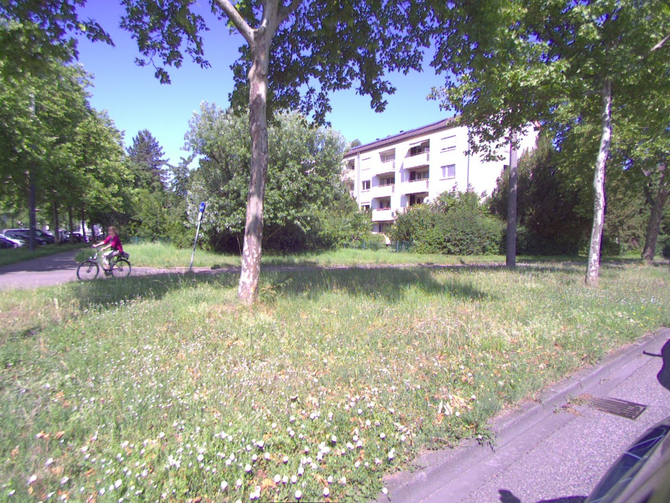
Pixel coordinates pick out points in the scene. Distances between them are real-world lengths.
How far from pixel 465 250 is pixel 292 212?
1547 cm

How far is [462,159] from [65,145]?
3483 centimetres

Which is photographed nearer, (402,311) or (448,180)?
(402,311)

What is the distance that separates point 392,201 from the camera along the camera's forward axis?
4922 centimetres

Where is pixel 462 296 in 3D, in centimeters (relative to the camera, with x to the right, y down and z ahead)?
(261, 89, 880)

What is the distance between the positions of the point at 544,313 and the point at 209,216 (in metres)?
18.9

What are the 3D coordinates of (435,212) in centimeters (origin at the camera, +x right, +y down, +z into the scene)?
(781, -296, 3318)

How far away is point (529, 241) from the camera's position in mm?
35929

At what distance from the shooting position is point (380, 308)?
7.75 m

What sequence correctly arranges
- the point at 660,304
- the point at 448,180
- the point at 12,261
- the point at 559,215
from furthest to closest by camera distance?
the point at 448,180
the point at 559,215
the point at 12,261
the point at 660,304

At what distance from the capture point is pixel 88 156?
32262 millimetres

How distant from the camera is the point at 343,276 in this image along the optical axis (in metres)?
13.7

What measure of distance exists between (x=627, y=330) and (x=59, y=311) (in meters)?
9.21

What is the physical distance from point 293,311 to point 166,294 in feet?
11.5

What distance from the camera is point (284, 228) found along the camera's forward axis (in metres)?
26.8

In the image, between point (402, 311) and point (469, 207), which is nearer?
point (402, 311)

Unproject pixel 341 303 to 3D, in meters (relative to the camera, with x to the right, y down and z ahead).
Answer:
(0.13, 0.98, 8.16)

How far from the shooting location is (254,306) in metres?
7.30

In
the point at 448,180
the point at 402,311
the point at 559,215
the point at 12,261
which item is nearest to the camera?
the point at 402,311

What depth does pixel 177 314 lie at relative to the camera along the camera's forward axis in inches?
268

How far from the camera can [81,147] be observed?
1228 inches

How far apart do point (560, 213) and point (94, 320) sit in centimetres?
3690

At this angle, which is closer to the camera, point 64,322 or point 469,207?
point 64,322
